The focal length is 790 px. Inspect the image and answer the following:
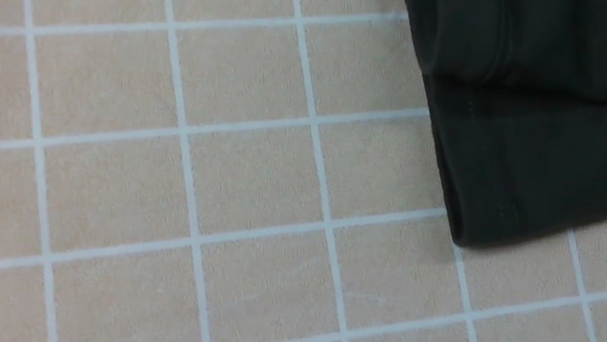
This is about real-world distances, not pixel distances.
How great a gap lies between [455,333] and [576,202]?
0.068 metres

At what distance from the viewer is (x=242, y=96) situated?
0.292 metres

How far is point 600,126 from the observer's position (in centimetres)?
29.6

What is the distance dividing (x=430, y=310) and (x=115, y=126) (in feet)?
0.426

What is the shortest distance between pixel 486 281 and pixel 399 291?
34 millimetres

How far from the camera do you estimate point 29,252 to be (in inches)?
10.68

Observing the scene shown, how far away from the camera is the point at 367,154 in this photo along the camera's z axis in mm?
295

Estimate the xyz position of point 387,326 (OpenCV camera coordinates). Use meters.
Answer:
(0.030, 0.056, 0.283)

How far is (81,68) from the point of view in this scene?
28.6 centimetres

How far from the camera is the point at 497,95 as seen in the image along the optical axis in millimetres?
295

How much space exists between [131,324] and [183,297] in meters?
0.019

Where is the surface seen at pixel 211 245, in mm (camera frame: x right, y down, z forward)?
(-32, 26, 280)

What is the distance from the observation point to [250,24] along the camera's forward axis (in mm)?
298

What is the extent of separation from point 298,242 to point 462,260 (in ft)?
0.205

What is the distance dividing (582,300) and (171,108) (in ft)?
0.558

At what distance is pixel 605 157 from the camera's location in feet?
0.963

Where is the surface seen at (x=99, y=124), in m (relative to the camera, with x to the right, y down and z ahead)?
(-0.070, -0.016, 0.283)

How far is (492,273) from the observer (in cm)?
29.3
